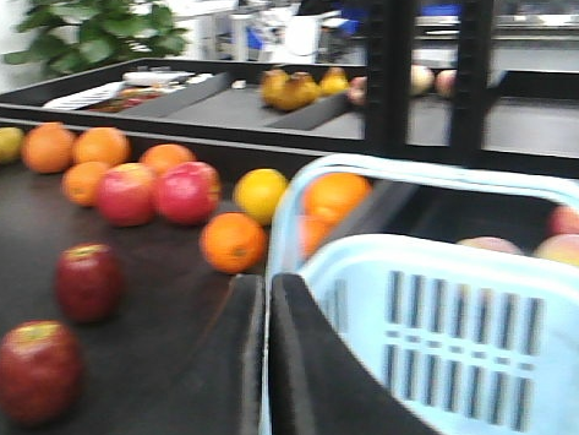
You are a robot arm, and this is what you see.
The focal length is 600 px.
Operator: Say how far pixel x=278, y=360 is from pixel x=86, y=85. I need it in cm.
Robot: 186.2 cm
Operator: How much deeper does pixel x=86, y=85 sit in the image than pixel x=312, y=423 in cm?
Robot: 173.2 cm
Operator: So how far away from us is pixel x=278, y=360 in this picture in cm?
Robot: 10.0 cm
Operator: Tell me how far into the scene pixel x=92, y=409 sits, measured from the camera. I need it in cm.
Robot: 52.8 cm
